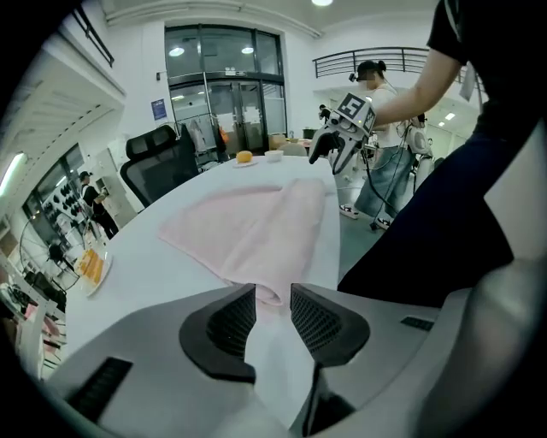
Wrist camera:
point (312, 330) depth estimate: 7.7 cm
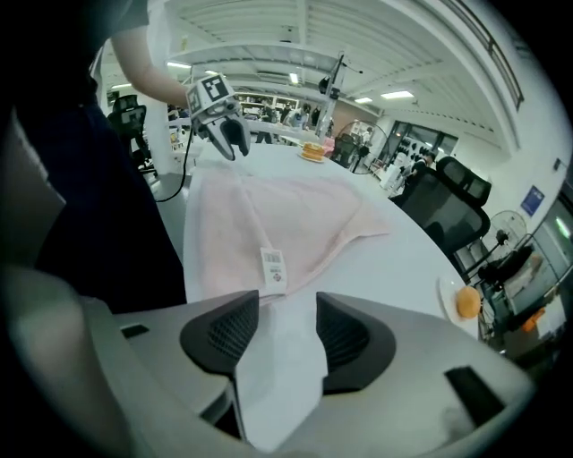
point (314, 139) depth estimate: 128.4 cm
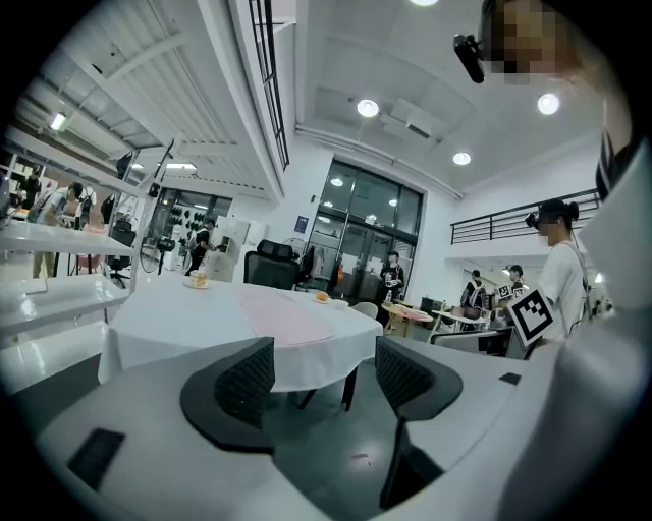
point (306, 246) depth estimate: 416.2 cm
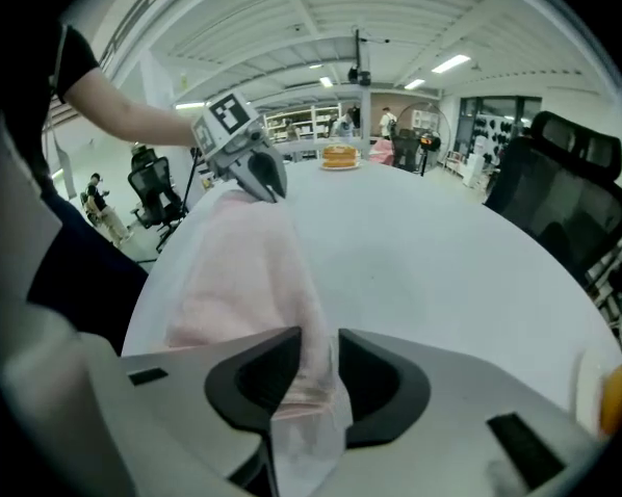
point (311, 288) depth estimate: 14.6 cm
